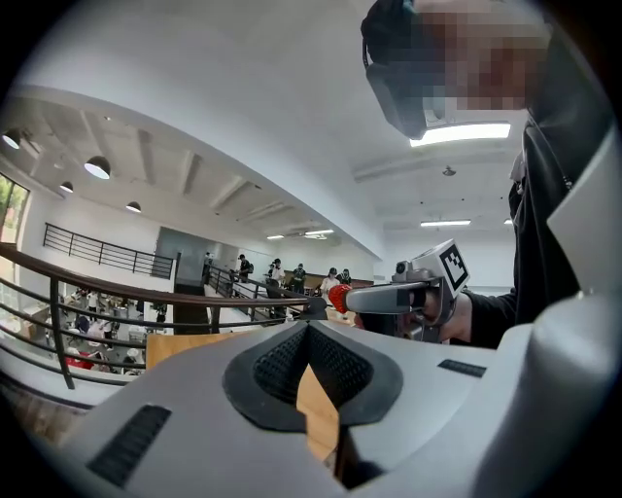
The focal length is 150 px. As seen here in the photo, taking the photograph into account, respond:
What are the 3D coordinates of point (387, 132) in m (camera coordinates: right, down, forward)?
(1.040, -1.561, 1.499)

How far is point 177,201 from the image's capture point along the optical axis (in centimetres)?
362.5

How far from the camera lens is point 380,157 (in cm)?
189.6

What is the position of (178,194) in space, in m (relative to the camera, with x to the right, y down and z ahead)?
(-4.159, -1.813, 3.619)

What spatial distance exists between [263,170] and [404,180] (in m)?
2.431

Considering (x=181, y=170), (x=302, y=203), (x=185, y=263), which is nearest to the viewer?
(x=302, y=203)

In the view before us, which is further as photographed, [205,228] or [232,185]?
[205,228]

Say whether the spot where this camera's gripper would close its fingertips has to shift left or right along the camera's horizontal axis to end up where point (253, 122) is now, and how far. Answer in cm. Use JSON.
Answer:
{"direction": "left", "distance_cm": 45.9}

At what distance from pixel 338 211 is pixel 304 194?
2.089ft

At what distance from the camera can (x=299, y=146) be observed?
1338mm

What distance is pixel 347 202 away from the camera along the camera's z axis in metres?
2.051

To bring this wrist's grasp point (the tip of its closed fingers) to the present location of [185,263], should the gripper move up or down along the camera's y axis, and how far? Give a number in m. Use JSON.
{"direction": "down", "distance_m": 0.372}

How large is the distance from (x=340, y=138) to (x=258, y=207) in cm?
330.4

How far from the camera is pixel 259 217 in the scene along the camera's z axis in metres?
4.668

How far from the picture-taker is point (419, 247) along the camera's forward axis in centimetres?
332.6

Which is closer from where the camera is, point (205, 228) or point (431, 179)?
point (431, 179)

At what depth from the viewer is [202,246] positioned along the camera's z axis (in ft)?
15.041

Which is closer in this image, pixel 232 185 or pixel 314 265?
pixel 232 185

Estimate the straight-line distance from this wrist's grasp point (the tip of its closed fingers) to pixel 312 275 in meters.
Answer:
4.845

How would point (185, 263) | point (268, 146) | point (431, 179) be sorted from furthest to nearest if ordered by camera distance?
point (185, 263) → point (431, 179) → point (268, 146)

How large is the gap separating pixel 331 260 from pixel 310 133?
3710 millimetres

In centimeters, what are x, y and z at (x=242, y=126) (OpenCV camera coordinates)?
(-50.1, -94.1, 86.6)

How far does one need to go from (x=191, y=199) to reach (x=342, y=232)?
497.9cm

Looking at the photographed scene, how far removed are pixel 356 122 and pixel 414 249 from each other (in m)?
3.322

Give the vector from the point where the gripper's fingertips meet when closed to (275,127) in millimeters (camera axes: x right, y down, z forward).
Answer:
(-310, -1180, 991)

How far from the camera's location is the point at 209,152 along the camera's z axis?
766 millimetres

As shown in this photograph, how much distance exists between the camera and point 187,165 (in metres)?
2.605
